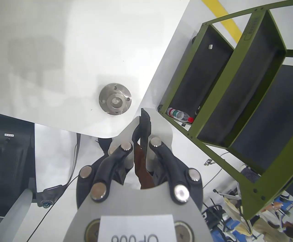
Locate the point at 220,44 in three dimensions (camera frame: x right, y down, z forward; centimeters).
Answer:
(57.3, -53.7, 74.0)

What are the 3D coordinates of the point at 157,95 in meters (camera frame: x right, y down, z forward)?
(0.130, -0.186, 0.928)

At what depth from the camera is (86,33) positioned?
148 mm

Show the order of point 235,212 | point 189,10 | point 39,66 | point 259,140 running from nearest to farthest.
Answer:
1. point 39,66
2. point 259,140
3. point 189,10
4. point 235,212

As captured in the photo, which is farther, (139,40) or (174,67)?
(174,67)

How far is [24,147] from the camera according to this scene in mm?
522

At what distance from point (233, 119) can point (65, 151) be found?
3.201ft

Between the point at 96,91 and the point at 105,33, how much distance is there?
0.287 ft

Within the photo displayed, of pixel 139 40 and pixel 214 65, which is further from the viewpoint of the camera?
pixel 214 65

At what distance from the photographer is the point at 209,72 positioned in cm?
83.2

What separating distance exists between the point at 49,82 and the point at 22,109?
6.4cm

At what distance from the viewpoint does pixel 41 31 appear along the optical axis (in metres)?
0.13

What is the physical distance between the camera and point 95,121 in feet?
0.67

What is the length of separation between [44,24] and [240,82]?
2.471ft

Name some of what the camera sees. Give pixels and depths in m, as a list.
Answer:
- metal flange (115, 99): 0.181 m

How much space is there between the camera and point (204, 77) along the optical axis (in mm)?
836

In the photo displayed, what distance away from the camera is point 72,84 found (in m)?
0.17

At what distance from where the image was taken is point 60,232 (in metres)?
1.17
